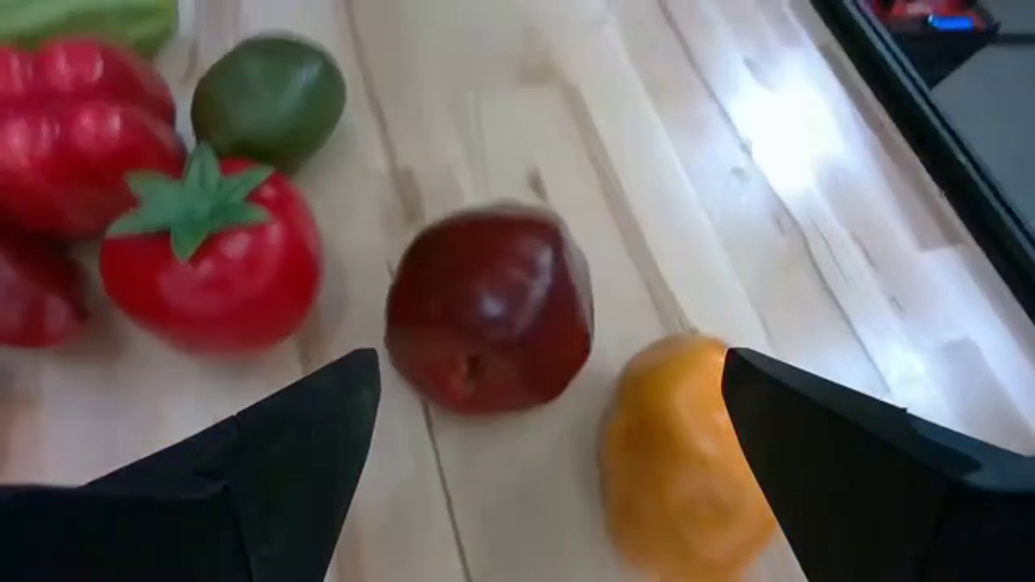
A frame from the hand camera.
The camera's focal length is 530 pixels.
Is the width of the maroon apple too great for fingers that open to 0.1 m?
no

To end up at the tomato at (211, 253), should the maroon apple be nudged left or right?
left

